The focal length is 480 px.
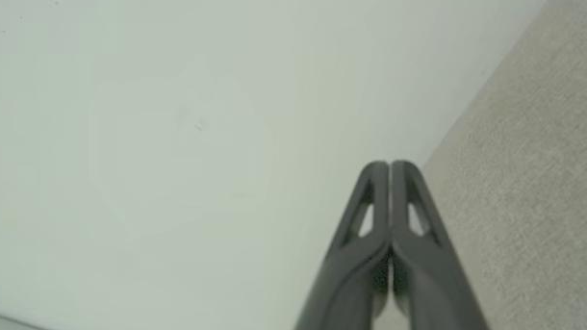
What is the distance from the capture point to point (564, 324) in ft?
0.635

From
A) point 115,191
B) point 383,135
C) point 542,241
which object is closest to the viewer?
point 542,241

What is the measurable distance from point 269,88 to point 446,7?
26.1 centimetres

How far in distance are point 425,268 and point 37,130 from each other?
80.5cm

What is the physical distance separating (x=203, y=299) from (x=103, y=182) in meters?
0.291

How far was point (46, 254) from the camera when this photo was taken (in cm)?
91.7

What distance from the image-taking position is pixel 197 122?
28.21 inches

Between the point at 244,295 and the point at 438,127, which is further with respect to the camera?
the point at 244,295

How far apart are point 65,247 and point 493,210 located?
0.807m

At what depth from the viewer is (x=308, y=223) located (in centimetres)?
79.1

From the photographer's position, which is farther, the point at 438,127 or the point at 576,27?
the point at 438,127

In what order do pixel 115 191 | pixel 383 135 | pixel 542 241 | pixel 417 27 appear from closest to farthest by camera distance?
pixel 542 241 → pixel 417 27 → pixel 383 135 → pixel 115 191

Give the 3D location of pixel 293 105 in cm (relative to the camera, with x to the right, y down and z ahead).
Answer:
(0.0, -8.5, 67.2)

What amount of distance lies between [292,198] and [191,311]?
0.353 meters

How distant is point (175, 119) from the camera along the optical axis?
721 mm

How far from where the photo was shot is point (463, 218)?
1.093 feet

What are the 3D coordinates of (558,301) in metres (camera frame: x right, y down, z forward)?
(0.123, 0.065, 0.202)

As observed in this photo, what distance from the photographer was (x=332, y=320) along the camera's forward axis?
6.7cm

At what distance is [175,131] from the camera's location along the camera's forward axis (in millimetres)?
731

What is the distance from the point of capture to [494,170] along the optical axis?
0.313 meters

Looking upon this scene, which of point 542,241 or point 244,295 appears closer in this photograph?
point 542,241

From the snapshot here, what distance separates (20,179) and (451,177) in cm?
71.6

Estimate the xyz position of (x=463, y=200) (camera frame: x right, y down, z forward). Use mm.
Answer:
(129, 28, 345)
